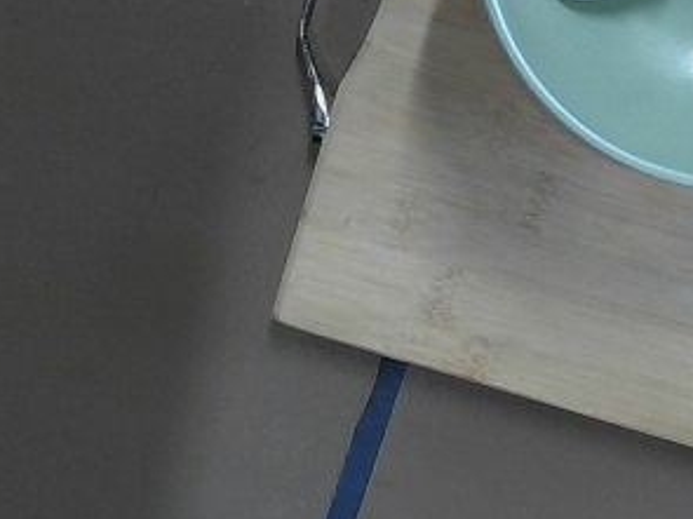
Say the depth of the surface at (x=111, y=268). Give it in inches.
14.3 inches.
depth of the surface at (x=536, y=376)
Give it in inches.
14.0 inches.
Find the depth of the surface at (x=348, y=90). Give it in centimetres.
34.3 centimetres.
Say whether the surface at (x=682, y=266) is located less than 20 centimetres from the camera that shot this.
No.
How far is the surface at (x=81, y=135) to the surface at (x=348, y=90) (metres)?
0.089 metres.
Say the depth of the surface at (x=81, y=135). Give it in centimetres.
35.7 centimetres.
